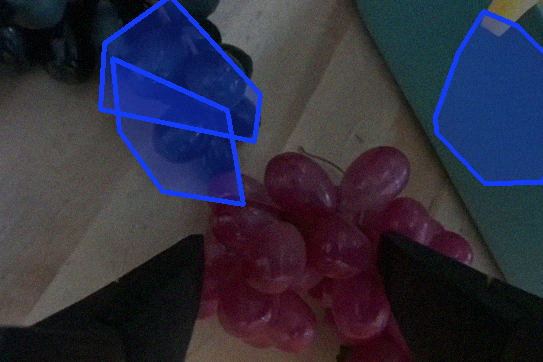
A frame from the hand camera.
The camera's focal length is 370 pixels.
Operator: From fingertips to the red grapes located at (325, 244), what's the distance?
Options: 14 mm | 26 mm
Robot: 14 mm
